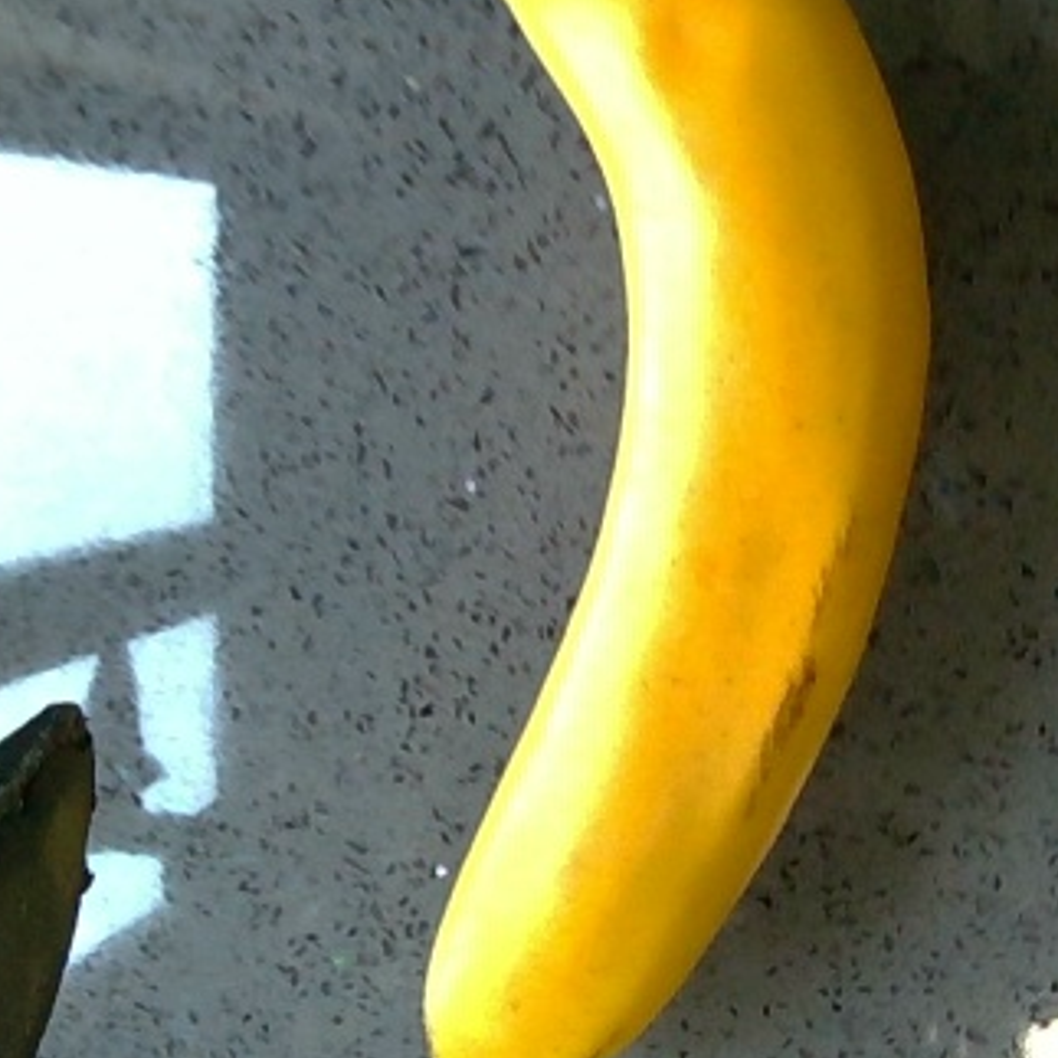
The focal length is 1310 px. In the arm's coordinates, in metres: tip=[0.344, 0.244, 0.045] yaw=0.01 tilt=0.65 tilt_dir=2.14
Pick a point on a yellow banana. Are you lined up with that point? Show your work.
Yellow banana: pixel (705, 50)
Where the gripper would land if lowered straight down: (785, 650)
Offset right in the picture ≈ -0.009 m
Offset up in the picture ≈ 0.074 m
Picture right, in the arm's axes = (cos(yaw), sin(yaw)) = (cos(0.01), sin(0.01)) = (1.000, 0.010)
Picture up, in the arm's axes = (-sin(yaw), cos(yaw)) = (-0.010, 1.000)
Move = offset right · picture right + offset up · picture up = -0.009 · (1.000, 0.010) + 0.074 · (-0.010, 1.000) = (-0.010, 0.074) m
Target = tip + move = (0.344, 0.244) + (-0.010, 0.074) = (0.334, 0.318) m
Distance to move = √((-0.010)² + 0.074²) = 0.075 m
Lined up (within 0.02 m)? 0.075 ≥ 0.02, so no
